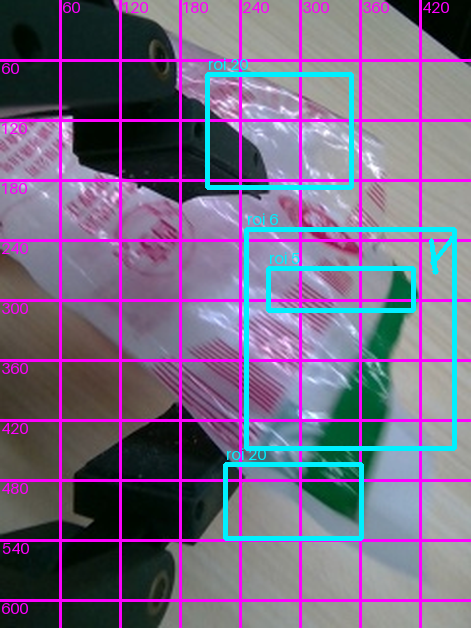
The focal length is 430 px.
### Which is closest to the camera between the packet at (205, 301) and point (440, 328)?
the packet at (205, 301)

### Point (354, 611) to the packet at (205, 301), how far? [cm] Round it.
11 cm

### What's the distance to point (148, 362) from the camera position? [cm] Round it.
9 cm

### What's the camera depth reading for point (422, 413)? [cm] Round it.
18 cm

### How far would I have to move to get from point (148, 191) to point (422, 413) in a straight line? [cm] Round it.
14 cm

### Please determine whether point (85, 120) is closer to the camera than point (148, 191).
yep

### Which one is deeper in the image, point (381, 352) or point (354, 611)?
point (354, 611)

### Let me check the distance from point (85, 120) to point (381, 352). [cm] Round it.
8 cm

